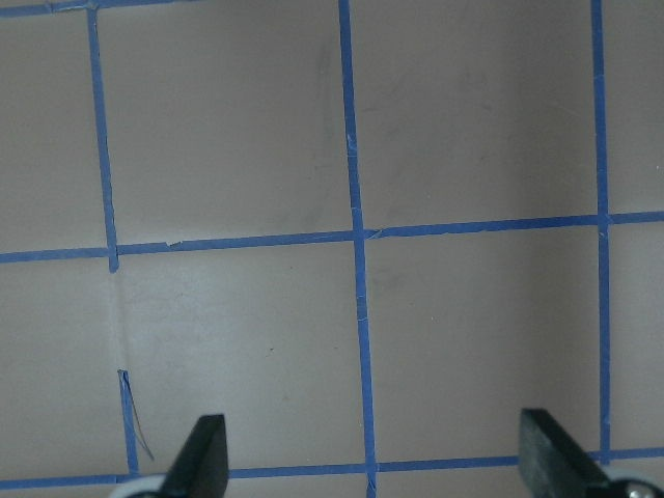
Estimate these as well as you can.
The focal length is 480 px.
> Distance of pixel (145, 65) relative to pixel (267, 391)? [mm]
341 mm
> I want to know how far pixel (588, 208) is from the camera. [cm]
46.5 cm
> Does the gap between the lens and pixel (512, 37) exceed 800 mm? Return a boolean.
false
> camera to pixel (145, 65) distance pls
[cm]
46.4 cm
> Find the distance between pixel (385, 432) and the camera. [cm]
49.0 cm
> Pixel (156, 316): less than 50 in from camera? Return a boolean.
true
